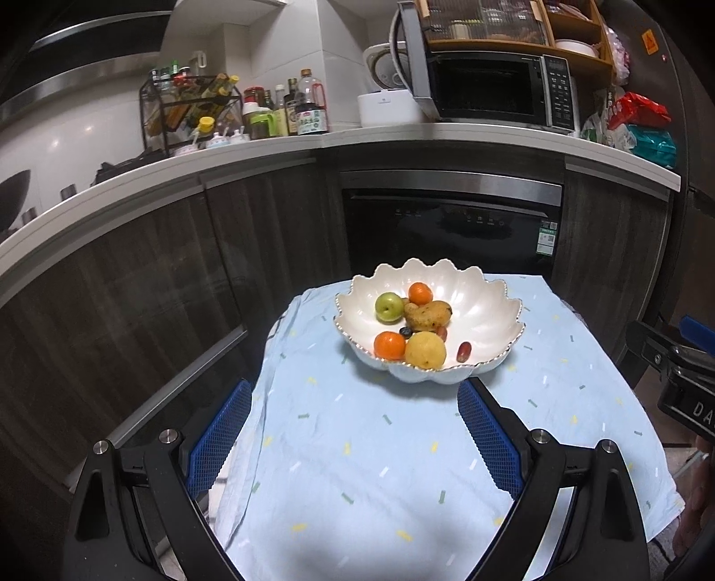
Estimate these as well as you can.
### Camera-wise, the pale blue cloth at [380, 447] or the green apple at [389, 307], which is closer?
Weighing the pale blue cloth at [380, 447] against the green apple at [389, 307] for camera distance, the nearer is the pale blue cloth.

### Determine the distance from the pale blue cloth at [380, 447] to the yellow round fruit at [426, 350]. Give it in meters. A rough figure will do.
The real-world distance between the pale blue cloth at [380, 447] and the yellow round fruit at [426, 350] is approximately 0.13 metres.

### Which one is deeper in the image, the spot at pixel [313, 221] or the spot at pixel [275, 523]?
Between the spot at pixel [313, 221] and the spot at pixel [275, 523], the one that lies farther from the camera is the spot at pixel [313, 221].

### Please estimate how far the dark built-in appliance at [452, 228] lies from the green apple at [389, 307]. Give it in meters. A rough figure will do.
distance from the dark built-in appliance at [452, 228] to the green apple at [389, 307] is roughly 0.34 metres

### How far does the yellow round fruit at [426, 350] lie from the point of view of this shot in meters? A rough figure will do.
Along the camera's viewing axis, the yellow round fruit at [426, 350] is 0.32 metres out.

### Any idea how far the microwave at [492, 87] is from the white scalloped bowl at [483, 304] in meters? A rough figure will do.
The segment joining the microwave at [492, 87] and the white scalloped bowl at [483, 304] has a length of 0.72 metres.

